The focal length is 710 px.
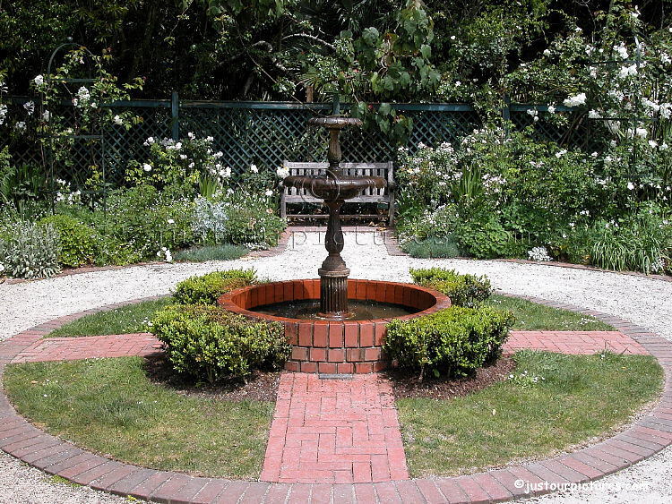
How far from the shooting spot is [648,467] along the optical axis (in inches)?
135

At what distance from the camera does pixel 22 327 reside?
599cm

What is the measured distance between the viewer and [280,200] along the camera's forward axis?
1179cm

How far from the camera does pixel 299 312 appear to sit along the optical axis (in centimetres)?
553

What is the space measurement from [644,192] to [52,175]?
787 centimetres

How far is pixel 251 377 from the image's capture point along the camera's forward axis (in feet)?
14.8

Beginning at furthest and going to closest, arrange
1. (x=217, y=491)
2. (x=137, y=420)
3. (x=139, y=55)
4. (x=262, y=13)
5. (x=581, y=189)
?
(x=139, y=55) > (x=262, y=13) > (x=581, y=189) > (x=137, y=420) > (x=217, y=491)

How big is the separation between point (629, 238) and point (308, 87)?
6883mm

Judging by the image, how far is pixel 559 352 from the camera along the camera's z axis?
16.8ft

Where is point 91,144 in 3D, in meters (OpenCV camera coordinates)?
(-3.82, -1.68, 11.08)

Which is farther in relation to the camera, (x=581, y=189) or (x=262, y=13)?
(x=262, y=13)

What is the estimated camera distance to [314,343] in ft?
14.9

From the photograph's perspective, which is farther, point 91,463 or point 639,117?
point 639,117

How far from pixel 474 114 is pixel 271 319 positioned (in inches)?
340

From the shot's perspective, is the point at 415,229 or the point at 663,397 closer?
the point at 663,397

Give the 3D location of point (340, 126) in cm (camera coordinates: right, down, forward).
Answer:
(3, -86, 485)

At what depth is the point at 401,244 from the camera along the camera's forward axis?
980 centimetres

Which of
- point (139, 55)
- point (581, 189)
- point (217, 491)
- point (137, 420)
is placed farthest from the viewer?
point (139, 55)

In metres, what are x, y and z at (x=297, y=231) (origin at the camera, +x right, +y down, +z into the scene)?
(-0.62, -0.33, 11.22)

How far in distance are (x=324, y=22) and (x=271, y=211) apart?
225 inches

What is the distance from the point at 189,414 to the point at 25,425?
884 mm

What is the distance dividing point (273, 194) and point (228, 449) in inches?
333

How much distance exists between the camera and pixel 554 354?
501cm
